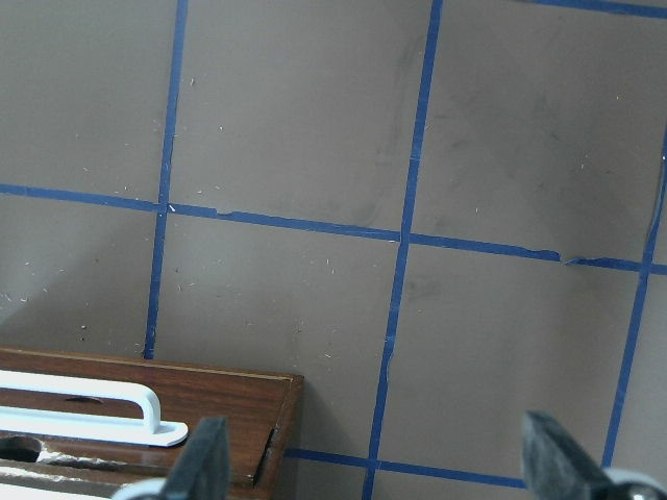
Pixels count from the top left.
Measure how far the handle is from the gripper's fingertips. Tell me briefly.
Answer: About 273 millimetres from the handle.
